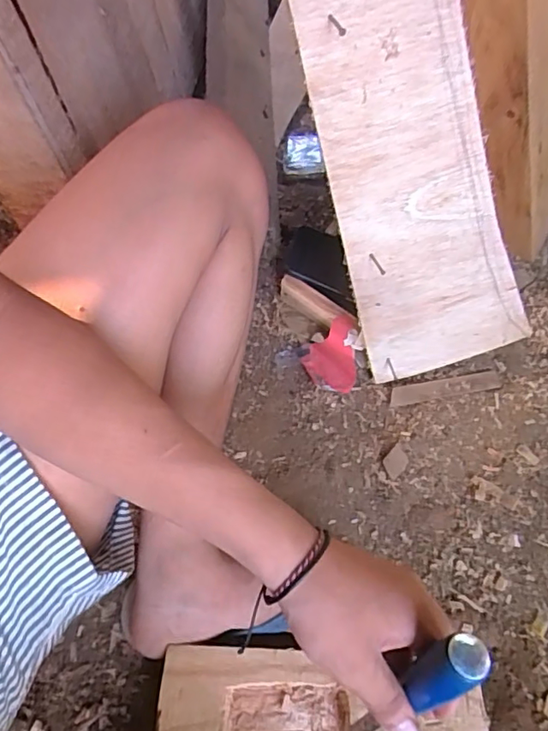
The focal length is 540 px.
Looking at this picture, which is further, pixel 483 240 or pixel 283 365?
pixel 283 365

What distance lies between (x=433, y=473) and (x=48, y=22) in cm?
57.3

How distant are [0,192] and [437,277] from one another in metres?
0.46

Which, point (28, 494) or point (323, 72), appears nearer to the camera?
point (28, 494)

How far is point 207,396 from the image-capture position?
0.44m

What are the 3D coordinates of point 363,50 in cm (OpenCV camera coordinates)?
(6.3, -22.3, 38.2)

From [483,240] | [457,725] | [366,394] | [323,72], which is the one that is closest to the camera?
[323,72]

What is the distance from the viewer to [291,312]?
0.70m

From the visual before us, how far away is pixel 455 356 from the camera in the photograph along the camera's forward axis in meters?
0.65

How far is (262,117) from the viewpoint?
835mm

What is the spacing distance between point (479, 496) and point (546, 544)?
0.08 m

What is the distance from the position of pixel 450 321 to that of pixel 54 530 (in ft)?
1.47

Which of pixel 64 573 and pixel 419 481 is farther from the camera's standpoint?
pixel 419 481

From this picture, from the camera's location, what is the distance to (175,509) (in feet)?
0.99

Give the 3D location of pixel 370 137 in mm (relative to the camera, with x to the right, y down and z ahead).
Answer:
(76, -181, 428)

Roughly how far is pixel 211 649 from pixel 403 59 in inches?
19.49

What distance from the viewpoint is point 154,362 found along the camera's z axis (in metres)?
0.40

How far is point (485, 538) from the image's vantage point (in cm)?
55.6

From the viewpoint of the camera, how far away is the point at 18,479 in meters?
0.33

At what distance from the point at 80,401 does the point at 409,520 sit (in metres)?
0.40

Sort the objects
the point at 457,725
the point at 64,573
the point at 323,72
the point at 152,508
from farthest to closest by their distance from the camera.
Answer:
the point at 457,725
the point at 323,72
the point at 64,573
the point at 152,508

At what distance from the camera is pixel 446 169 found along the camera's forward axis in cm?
45.3

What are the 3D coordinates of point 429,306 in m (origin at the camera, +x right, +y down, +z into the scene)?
(0.165, -0.062, 0.574)
